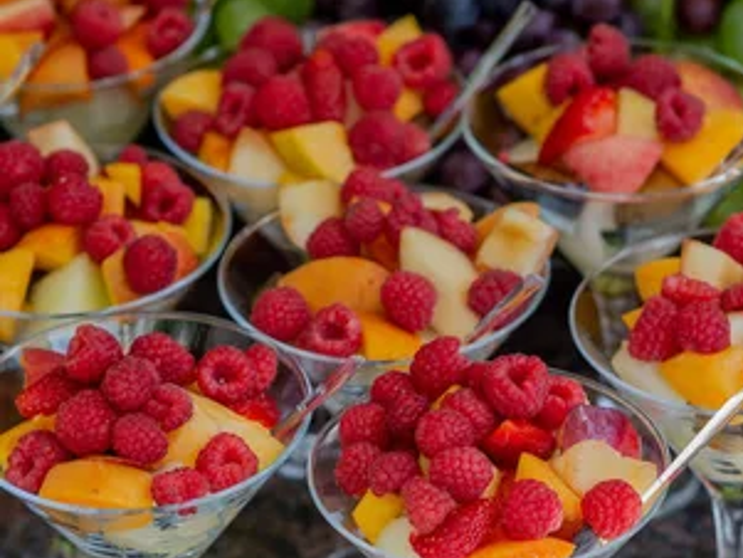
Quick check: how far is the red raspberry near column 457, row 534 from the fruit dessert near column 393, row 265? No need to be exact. 18 centimeters
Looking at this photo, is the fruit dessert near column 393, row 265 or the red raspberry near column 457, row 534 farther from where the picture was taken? the fruit dessert
